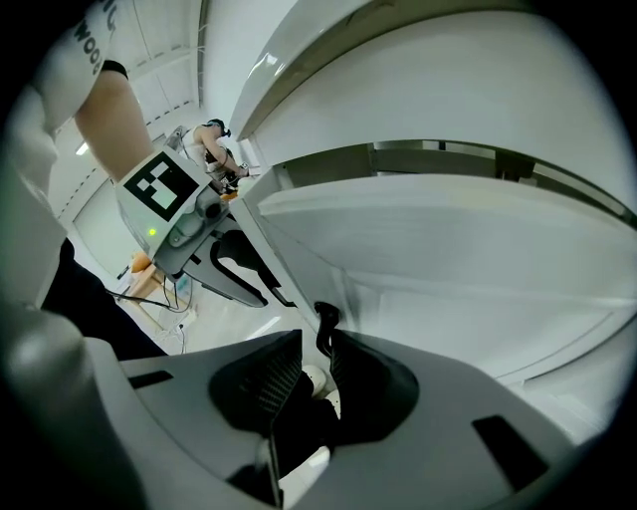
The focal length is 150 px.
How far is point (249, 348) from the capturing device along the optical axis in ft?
0.245

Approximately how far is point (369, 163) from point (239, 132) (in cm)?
46.9

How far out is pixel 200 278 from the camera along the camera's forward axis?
0.432 feet

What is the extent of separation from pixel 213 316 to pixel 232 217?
3.674 feet

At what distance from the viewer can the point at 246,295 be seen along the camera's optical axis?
0.156 m

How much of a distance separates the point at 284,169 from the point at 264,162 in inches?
2.27

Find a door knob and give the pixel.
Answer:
(326, 315)

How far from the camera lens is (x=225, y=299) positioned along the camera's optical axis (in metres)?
1.024

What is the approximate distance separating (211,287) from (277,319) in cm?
72.4

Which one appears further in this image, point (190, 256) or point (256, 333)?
point (256, 333)

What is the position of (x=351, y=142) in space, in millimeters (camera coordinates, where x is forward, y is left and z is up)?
(137, -39, 123)

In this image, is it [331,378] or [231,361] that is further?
[331,378]

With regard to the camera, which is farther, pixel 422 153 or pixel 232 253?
pixel 422 153

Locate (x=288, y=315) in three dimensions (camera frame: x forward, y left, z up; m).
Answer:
(0.781, 0.151, -0.315)

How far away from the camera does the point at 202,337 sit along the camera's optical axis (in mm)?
832

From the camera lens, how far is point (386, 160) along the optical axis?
47.5 cm

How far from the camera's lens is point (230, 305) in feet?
3.164

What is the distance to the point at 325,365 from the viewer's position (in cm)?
54.1
